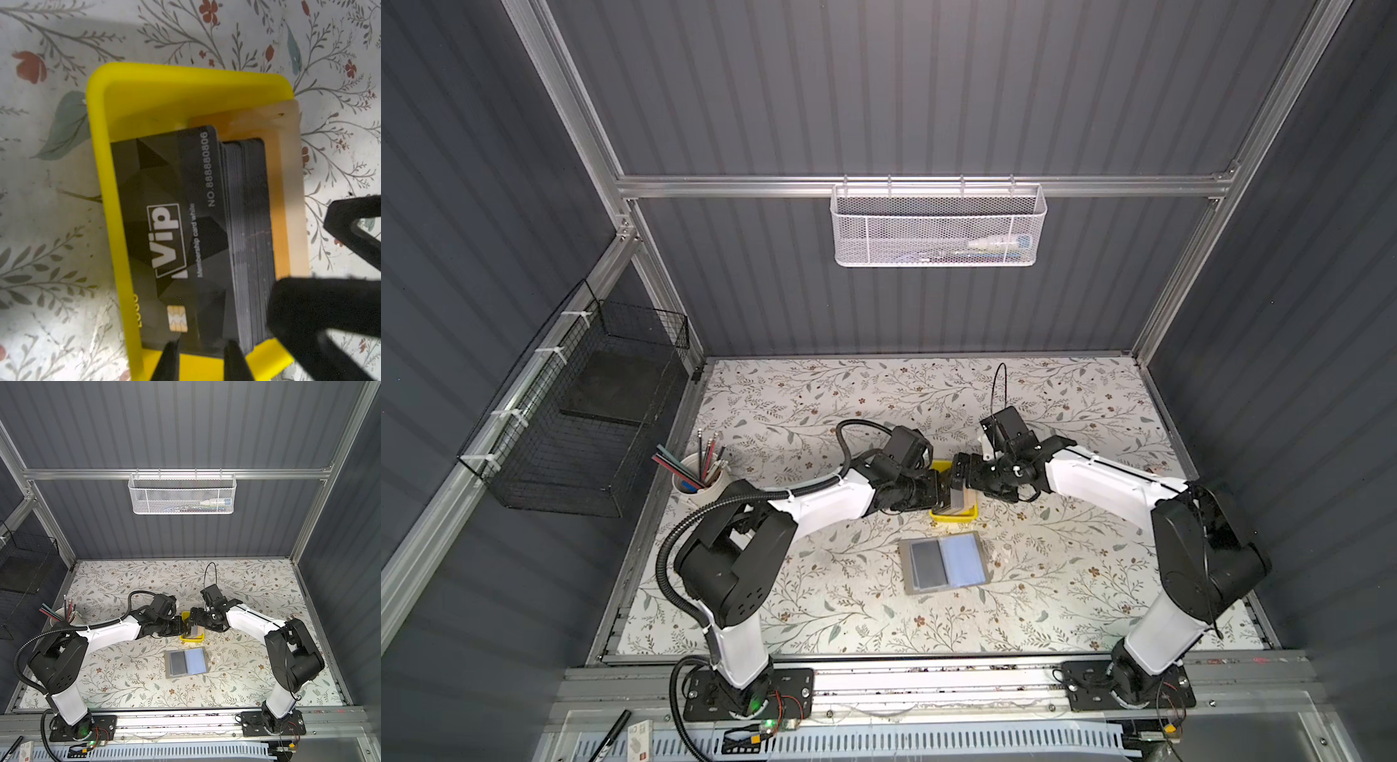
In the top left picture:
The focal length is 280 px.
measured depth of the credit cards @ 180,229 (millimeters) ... 117
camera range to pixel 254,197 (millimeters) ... 118
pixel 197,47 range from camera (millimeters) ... 154
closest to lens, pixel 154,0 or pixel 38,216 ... pixel 38,216
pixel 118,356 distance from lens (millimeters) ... 135
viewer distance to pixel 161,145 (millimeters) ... 115
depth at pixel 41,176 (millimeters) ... 118
